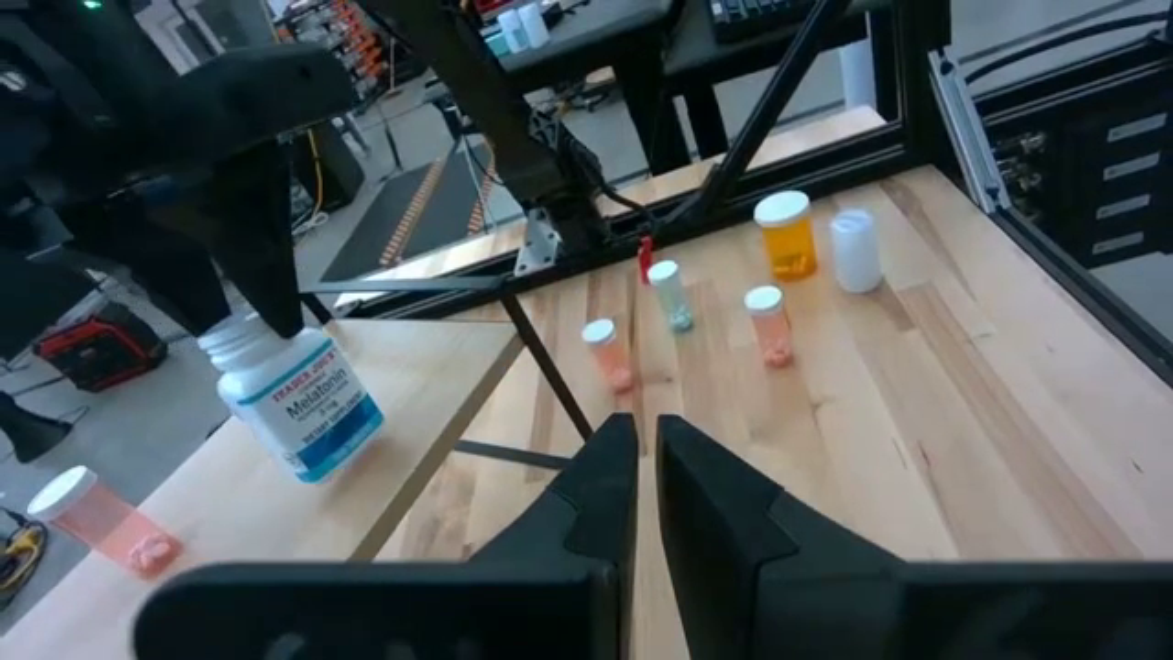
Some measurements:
Input: If the bottle at 290,387 is handed over to where the pink vial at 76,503 sits, which way does it travel in the image, left or right? Return JSON.
Output: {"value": "left"}
Input: If a scanner bar swept this photo starting at its right side, which would it pass over later, the pink vial or the bottle at 290,387? Return JSON.
Output: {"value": "the pink vial"}
